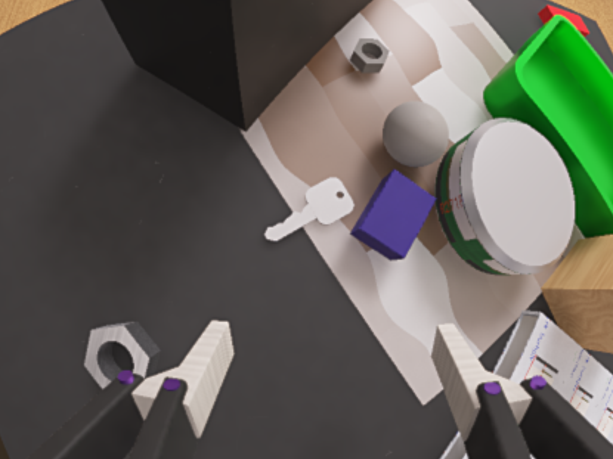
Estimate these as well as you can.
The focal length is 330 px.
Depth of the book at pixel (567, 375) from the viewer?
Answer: 14.7 centimetres.
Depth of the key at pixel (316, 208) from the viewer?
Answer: 15.9 centimetres.
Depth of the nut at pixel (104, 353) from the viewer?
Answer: 13.2 centimetres.
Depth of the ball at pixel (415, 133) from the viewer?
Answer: 14.0 centimetres.
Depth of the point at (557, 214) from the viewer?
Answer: 14.0 centimetres.
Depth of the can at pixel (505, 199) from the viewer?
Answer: 13.7 centimetres.
